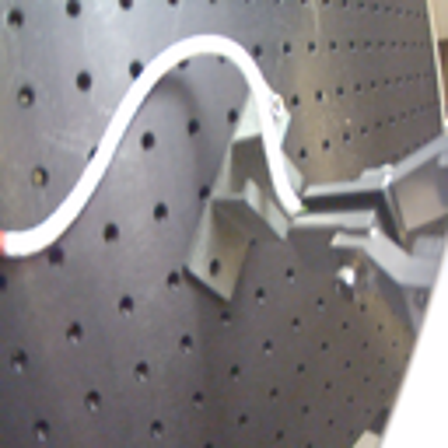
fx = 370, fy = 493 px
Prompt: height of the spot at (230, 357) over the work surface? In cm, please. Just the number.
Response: 0.0

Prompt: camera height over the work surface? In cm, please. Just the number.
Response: 14.9

